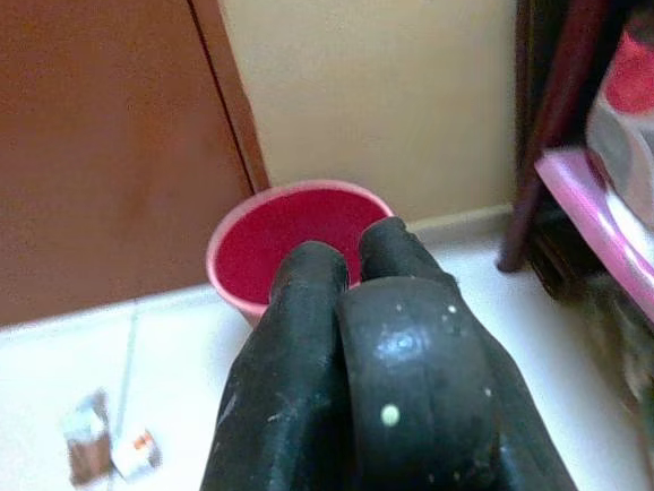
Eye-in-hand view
hey which is further back, the spot at column 69, row 396 or the spot at column 511, row 87
Answer: the spot at column 69, row 396
hey which is further back, the spot at column 515, row 201 or the spot at column 458, row 422
Answer: the spot at column 515, row 201
hey which is further back, the spot at column 514, row 138 or the spot at column 131, row 332
Answer: the spot at column 131, row 332
what depth is the spot at column 128, row 98 at
Answer: 670mm
How far is the spot at column 128, row 98 from the spot at column 69, row 396?
Answer: 589mm
If I drew a straight line from the spot at column 511, row 87 to the spot at column 514, row 138, how long would it be?
Answer: 109mm
